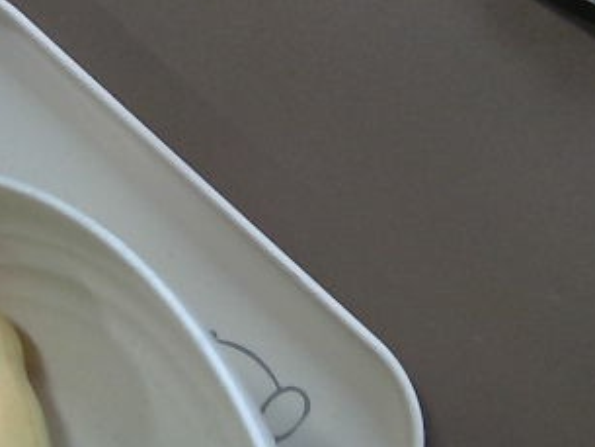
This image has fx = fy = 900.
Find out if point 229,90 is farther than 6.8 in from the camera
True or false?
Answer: true
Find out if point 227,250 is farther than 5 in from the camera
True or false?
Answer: true
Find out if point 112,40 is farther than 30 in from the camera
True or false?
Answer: false
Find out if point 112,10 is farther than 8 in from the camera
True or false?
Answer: true
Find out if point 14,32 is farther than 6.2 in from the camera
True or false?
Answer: true
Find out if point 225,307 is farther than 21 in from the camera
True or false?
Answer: false
